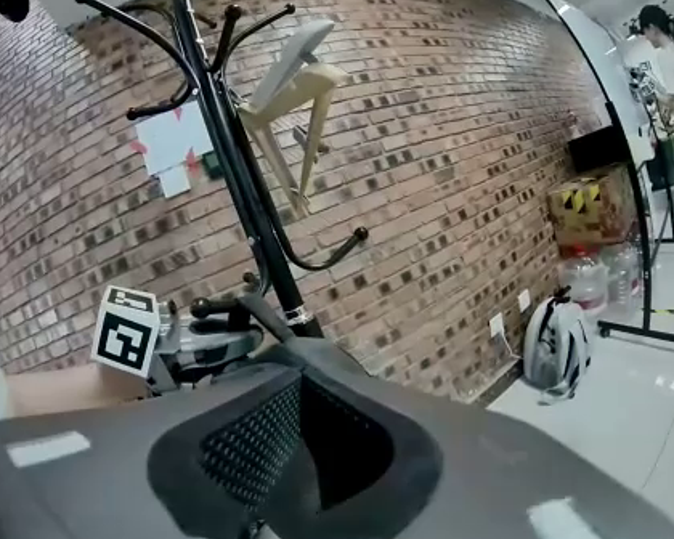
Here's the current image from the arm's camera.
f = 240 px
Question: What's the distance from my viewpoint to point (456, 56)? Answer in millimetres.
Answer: 934 millimetres

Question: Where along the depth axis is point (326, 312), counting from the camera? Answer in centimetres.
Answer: 80.6 centimetres

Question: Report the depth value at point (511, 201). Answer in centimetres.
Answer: 104.1 centimetres

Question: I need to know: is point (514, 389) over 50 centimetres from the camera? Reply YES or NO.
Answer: YES

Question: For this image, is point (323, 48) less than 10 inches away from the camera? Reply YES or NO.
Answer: NO

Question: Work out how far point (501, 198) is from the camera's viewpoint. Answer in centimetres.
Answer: 101.9 centimetres

